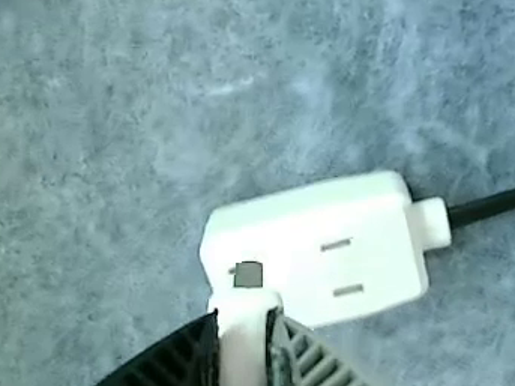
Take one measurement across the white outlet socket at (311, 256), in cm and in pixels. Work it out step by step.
Physical size: about 5.7 cm
Endpoints: (210, 282), (447, 223)
Size in the image = sqrt((447 - 210)^2 + (282 - 223)^2) = 244 px
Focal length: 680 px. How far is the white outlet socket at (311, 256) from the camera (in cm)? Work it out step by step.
Depth = focal length * physical size / size in the image = 680 * 5.7 / 244 = 15.9 cm
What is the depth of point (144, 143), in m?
0.177
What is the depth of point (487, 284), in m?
0.172
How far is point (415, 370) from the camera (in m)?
0.184
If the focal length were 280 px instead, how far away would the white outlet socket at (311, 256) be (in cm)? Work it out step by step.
Depth = focal length * physical size / size in the image = 280 * 5.7 / 244 = 6.5 cm
